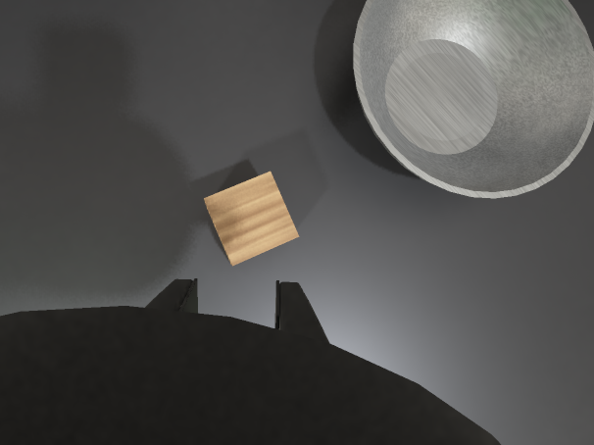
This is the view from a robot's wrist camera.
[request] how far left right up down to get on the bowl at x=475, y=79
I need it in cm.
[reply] 13 cm to the right, 7 cm up.
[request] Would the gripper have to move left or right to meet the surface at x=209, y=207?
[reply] Left.
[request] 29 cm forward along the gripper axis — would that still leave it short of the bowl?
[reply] No.
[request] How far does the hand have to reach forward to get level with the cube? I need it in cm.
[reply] 7 cm.
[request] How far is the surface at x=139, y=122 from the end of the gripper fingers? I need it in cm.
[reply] 14 cm.
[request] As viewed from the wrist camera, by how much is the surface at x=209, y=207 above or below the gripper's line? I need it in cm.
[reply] 1 cm up.
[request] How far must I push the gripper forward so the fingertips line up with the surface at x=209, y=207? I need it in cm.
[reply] 7 cm.
